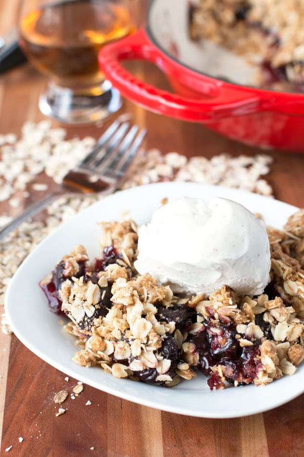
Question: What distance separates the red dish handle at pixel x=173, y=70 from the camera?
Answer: Roughly 475 millimetres.

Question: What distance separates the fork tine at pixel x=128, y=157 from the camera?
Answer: Roughly 506 millimetres.

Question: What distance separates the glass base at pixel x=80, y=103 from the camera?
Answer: Roughly 565 millimetres.

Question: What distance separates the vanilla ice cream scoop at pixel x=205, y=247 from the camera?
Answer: Roughly 370 millimetres.

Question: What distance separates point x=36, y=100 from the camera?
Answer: Roughly 581 millimetres.

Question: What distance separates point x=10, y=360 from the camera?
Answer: Roughly 405 millimetres.

